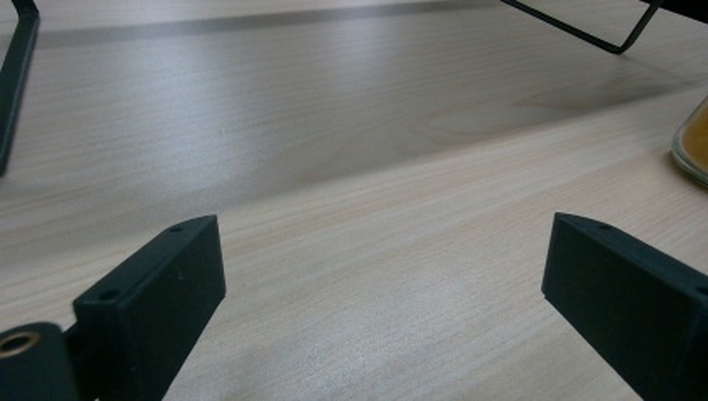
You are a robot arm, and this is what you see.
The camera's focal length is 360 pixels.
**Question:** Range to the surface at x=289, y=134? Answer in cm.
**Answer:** 20.4 centimetres

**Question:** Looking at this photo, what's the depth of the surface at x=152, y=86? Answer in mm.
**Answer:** 226 millimetres

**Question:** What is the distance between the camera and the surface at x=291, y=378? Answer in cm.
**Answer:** 11.6 centimetres

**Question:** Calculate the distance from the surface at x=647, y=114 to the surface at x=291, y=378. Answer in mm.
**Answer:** 300 millimetres

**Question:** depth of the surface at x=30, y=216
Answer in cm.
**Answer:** 14.9 centimetres

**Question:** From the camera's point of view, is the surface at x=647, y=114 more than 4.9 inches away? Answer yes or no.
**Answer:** yes

